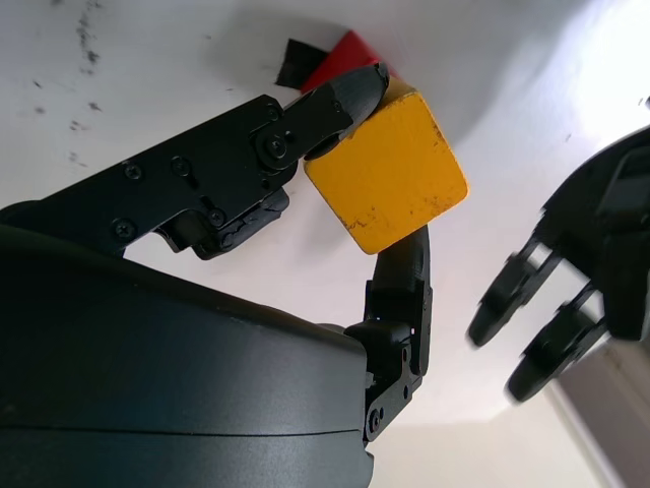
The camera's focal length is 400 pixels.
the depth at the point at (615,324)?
Estimated at 19.3 centimetres.

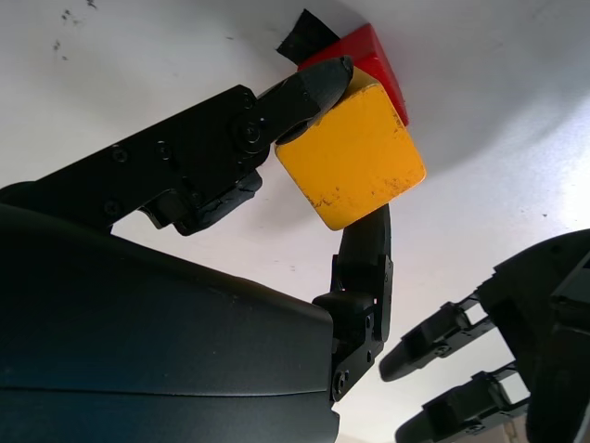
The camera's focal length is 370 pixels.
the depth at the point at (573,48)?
Estimated at 20.2 centimetres.

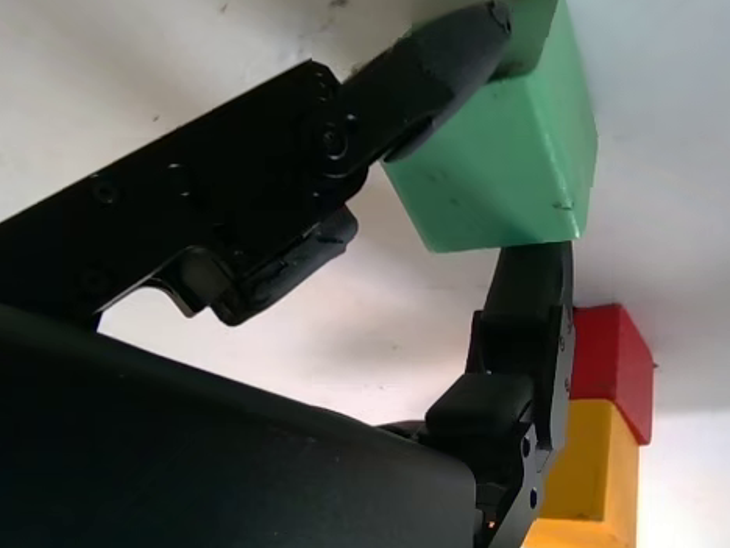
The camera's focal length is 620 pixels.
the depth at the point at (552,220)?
Estimated at 14.2 centimetres.

